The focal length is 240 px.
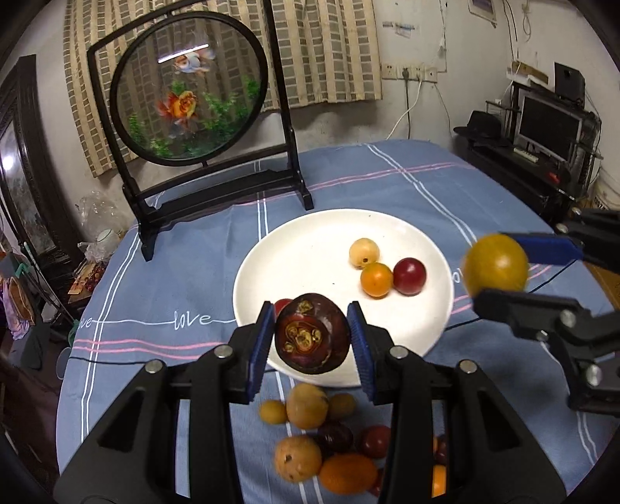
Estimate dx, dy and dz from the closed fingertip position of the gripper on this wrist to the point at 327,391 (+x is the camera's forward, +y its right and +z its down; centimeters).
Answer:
(6.3, 1.7, 10.2)

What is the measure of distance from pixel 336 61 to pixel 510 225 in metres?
0.805

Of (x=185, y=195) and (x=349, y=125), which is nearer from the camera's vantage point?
(x=185, y=195)

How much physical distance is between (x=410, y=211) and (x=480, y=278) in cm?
30.9

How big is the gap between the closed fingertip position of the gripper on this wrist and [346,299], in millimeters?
150

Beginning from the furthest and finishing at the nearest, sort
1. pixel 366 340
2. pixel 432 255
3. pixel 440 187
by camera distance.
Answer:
1. pixel 440 187
2. pixel 432 255
3. pixel 366 340

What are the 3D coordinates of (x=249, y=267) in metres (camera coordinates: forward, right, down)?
(0.296, -0.076, 0.027)

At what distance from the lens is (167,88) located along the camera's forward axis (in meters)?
0.289

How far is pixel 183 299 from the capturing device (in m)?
0.297

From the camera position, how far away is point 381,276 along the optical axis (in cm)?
24.9

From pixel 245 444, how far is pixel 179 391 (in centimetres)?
16.6

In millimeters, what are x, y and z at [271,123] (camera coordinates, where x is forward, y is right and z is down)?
(955, -171, -543)

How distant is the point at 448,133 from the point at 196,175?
1.316 metres

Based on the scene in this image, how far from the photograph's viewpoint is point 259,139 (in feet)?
3.259

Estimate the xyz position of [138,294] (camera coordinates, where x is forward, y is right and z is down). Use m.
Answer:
(0.313, -0.282, 0.081)

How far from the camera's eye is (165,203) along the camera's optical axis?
0.427 meters

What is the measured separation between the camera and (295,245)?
0.337 meters

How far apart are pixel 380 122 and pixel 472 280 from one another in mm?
1141

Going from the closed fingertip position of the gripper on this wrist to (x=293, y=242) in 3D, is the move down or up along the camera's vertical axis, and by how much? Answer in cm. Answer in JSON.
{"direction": "up", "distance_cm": 4.0}

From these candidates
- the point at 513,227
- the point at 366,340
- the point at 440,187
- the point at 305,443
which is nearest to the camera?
the point at 366,340

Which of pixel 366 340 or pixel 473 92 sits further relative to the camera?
pixel 473 92

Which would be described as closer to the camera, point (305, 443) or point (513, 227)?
point (305, 443)

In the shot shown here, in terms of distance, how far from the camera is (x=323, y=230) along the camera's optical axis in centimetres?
35.0

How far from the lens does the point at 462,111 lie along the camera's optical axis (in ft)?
3.288

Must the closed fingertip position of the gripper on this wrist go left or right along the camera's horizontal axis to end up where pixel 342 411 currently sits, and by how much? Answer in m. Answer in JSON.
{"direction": "right", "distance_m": 0.028}

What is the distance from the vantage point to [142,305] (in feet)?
0.968

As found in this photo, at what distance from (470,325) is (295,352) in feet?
0.725
